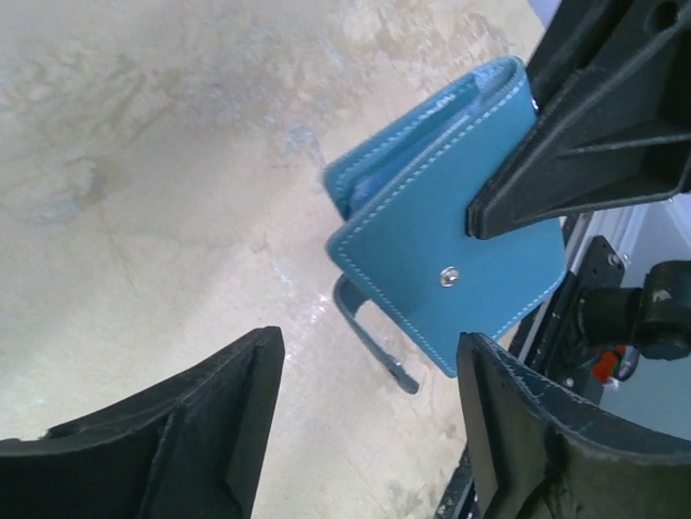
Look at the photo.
What's the depth to the spot at [63, 278]? -> Roughly 10.6 inches
Please tell me the depth of the spot at [320, 402] as seen from the camera. -> Roughly 13.5 inches
how far away is the spot at [465, 248] from the camera in this shot -> Roughly 6.3 inches
